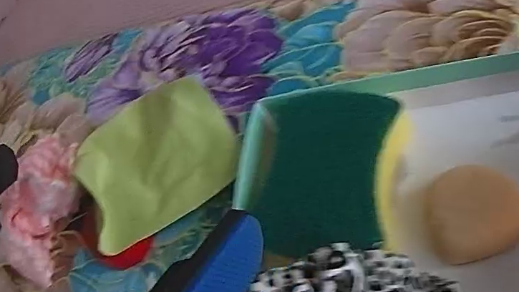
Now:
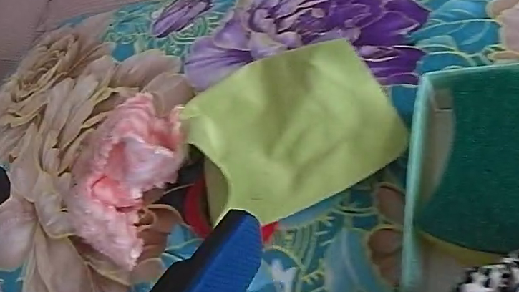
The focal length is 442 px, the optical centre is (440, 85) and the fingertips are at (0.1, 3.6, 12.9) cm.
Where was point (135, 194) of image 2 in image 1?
[45, 222]
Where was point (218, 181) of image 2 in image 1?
[98, 208]
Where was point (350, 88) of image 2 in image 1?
[201, 118]
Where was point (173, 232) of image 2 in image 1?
[78, 254]
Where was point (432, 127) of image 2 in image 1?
[264, 148]
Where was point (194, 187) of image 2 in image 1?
[89, 214]
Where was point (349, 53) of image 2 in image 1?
[200, 87]
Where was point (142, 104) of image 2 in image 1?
[49, 143]
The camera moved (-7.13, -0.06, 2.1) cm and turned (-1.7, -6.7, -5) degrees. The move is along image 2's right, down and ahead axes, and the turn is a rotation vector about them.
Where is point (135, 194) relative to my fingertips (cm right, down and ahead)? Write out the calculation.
In image 1: (45, 222)
Lens distortion: too large to triangulate
Depth: about 21.4 cm
Right of the camera: about -18.4 cm
Down from the camera: about 6.6 cm
Offset = (right, down, depth) - fingertips = (-18.4, 6.6, 21.4) - (0.1, 3.6, 12.9) = (-18.5, 3.0, 8.5) cm
Would closing now pinch that exact spot? no
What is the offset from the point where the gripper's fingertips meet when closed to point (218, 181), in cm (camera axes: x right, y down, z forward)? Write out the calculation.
In image 1: (98, 208)
Lens distortion: too large to triangulate
Depth: about 20.6 cm
Right of the camera: about -11.6 cm
Down from the camera: about 5.0 cm
Offset = (right, down, depth) - fingertips = (-11.6, 5.0, 20.6) - (0.1, 3.6, 12.9) = (-11.7, 1.4, 7.7) cm
Would closing now pinch that exact spot? no
